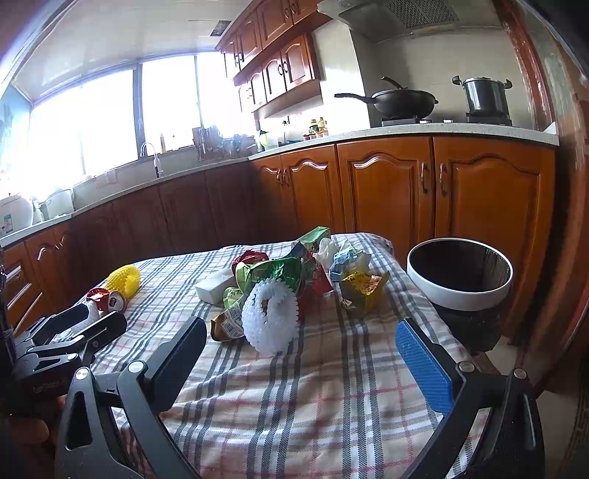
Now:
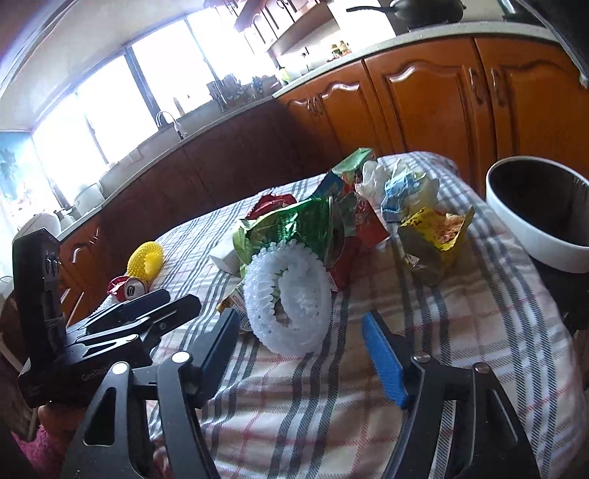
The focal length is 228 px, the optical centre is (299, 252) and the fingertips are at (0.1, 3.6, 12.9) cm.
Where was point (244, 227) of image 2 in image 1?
[247, 266]
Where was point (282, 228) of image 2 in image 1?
[273, 271]
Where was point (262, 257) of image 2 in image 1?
[261, 285]
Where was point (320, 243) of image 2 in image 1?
[294, 284]
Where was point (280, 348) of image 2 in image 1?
[263, 348]
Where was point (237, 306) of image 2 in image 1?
[229, 320]
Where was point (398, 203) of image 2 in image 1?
[342, 268]
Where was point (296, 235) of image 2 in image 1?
[281, 276]
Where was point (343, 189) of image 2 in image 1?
[306, 255]
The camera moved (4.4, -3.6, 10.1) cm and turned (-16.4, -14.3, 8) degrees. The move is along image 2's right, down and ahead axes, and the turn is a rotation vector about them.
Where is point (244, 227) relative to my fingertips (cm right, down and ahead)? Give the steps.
In image 1: (247, 266)
Lens distortion: small
Without the rotation = (247, 266) rotated by (16.4, 14.3, -8) degrees = (302, 203)
Parallax in x = 302 - 244 = 58 px
Pixels from centre = 302 - 299 = 3 px
Depth = (focal length × move right - pixels from centre × move ahead) / parallax = (228 × 4.4 - 3 × 10.1) / 58 = (1003.2 - 30.3) / 58 = 972.9 / 58 = 16.8 cm
Right of the camera = (x - centre x) × depth / focal length = (244 - 299) × 16.8 / 228 = -4.1 cm
Down from the camera = (y - centre y) × depth / focal length = (227 - 252) × 16.8 / 228 = -1.8 cm
From the fingertips = (right, down, depth) - fingertips = (-4.1, -1.8, 16.8) - (0.1, 3.6, 12.9) = (-4.2, -5.4, 3.9) cm
Would closing now pinch that exact spot? no
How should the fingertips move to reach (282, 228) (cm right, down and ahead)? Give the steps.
In image 1: (273, 271)
Lens distortion: small
Without the rotation = (273, 271) rotated by (16.4, 14.3, -8) degrees = (329, 204)
Parallax in x = 329 - 282 = 47 px
Pixels from centre = 329 - 299 = 30 px
Depth = (focal length × move right - pixels from centre × move ahead) / parallax = (228 × 4.4 - 30 × 10.1) / 47 = (1003.2 - 303) / 47 = 700.2 / 47 = 14.9 cm
Right of the camera = (x - centre x) × depth / focal length = (282 - 299) × 14.9 / 228 = -1.1 cm
Down from the camera = (y - centre y) × depth / focal length = (228 - 252) × 14.9 / 228 = -1.6 cm
From the fingertips = (right, down, depth) - fingertips = (-1.1, -1.6, 14.9) - (0.1, 3.6, 12.9) = (-1.2, -5.2, 2.0) cm
Would closing now pinch that exact spot? no
